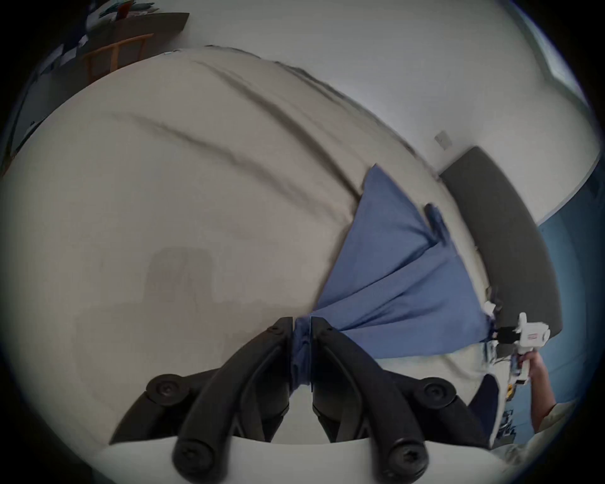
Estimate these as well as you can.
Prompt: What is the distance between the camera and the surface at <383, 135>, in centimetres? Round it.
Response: Looks like 68 centimetres.

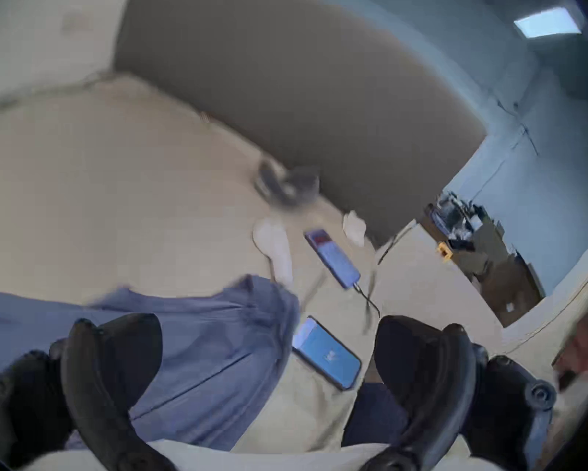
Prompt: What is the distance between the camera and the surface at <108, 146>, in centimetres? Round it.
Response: Looks like 31 centimetres.

